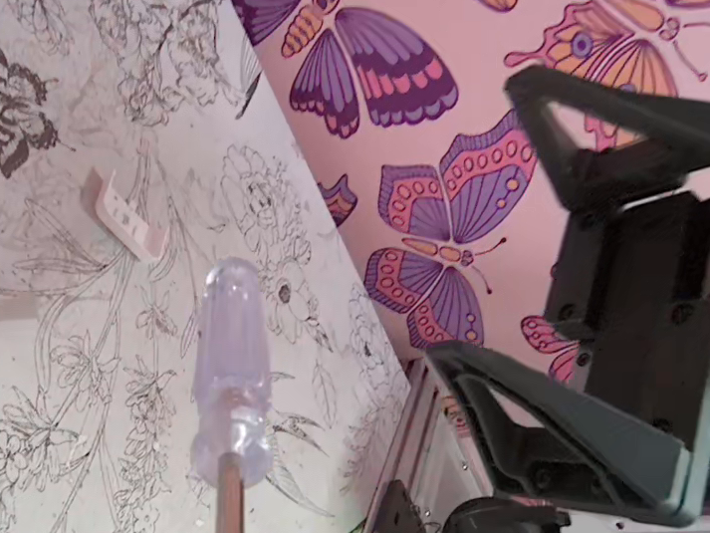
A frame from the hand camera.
[request] How far does the spot at column 407, row 367 lie from the point of view of this shot, in millimeters? Format: JSON
[reply] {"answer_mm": 854}
[request] How far does the spot at column 247, row 250 lie from the point of view of this shot, in millimeters? Format: JSON
[reply] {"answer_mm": 565}
[request] How far does the spot at column 627, row 110 lie from the point of view of this shot, in millimeters? Format: JSON
[reply] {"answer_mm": 260}
[request] How far does the spot at column 23, row 56 lie from the point of view of this shot, in millimeters? Format: JSON
[reply] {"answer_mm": 400}
[request] How far does the spot at column 515, row 264 lie from the point of view of this shot, in millimeters? Format: JSON
[reply] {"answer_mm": 789}
[request] How far does the spot at column 348, row 172 lie from the point of view of this shot, in millimeters? Format: JSON
[reply] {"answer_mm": 797}
[request] How far is the spot at column 709, row 420 from me, looking through this camera, in millimeters? Format: JSON
[reply] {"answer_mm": 239}
